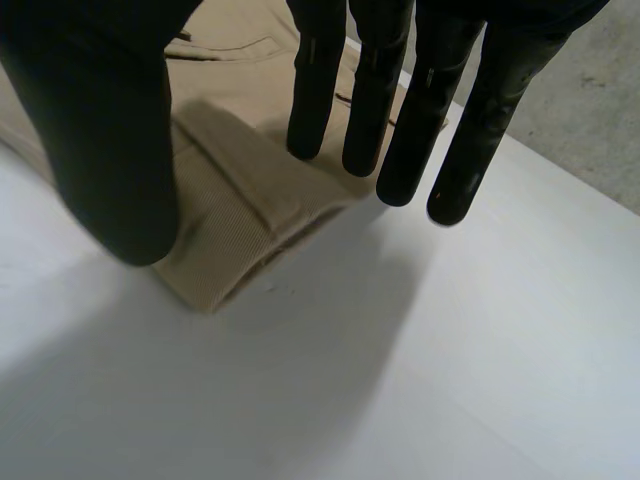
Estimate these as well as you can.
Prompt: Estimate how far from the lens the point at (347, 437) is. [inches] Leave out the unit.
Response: 9.1

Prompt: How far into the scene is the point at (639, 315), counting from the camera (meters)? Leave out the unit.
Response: 0.404

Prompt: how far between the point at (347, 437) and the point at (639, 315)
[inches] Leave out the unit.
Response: 14.3

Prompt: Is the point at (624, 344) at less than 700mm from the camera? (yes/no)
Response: yes

